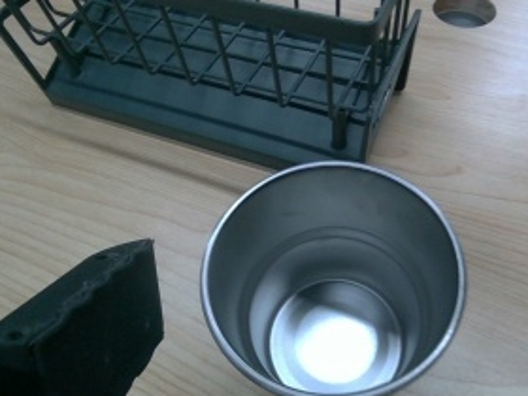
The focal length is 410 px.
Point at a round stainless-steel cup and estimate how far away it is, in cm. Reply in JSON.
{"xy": [332, 268], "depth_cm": 18.5}
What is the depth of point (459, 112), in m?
0.268
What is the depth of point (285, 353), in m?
0.183
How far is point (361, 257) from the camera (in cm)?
17.5
